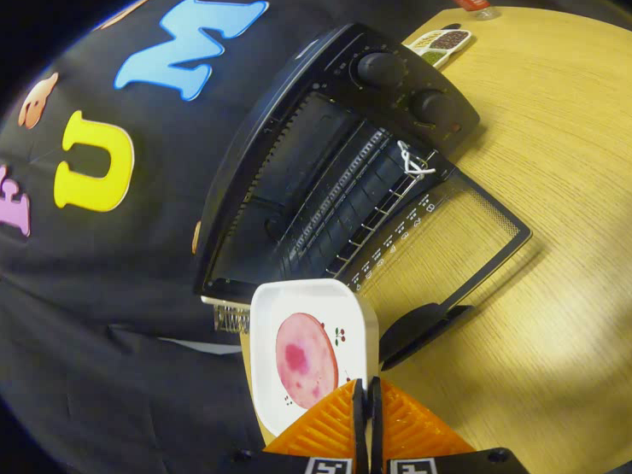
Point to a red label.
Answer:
(473, 1)

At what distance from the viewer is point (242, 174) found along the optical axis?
214 mm

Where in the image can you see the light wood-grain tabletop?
(615,213)

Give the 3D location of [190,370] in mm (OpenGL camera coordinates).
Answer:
(-367, -386, -604)

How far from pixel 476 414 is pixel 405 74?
32.0cm

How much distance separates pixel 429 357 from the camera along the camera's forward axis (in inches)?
7.93

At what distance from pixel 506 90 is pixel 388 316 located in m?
0.325

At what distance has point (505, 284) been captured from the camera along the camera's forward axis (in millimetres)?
170

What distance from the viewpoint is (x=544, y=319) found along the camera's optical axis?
0.136 m

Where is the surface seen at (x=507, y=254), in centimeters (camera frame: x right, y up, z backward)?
(12.1, -0.9, -14.5)

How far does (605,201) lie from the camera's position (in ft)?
0.381

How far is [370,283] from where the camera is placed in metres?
0.286

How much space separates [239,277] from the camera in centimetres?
31.5

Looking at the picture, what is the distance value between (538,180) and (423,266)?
0.465 ft

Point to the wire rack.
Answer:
[367,200]

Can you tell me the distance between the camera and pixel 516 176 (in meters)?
0.188

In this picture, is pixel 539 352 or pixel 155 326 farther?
pixel 155 326

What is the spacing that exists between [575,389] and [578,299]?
0.257ft

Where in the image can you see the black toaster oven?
(333, 153)

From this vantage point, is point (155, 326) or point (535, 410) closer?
point (535, 410)
